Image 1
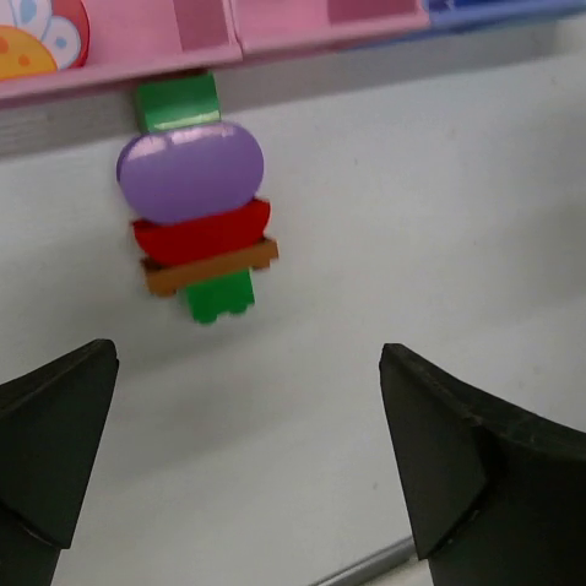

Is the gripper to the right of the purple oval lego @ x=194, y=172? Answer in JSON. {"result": true}
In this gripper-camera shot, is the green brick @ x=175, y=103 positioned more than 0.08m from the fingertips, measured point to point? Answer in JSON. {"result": true}
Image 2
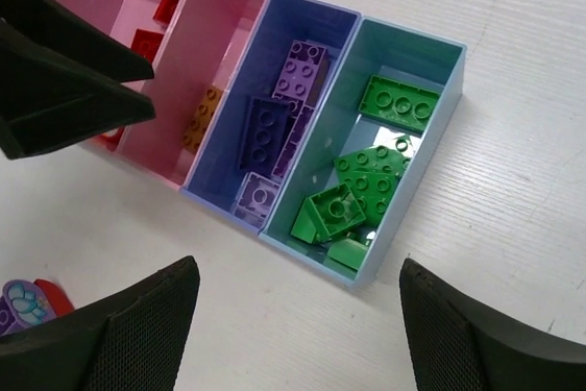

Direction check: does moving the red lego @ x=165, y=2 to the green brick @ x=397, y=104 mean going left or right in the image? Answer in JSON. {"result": "right"}
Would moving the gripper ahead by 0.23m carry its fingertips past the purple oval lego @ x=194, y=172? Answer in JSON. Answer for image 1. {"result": true}
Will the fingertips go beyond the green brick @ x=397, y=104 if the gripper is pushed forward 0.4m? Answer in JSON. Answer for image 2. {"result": true}
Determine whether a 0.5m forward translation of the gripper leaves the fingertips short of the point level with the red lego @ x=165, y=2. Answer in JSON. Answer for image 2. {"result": false}
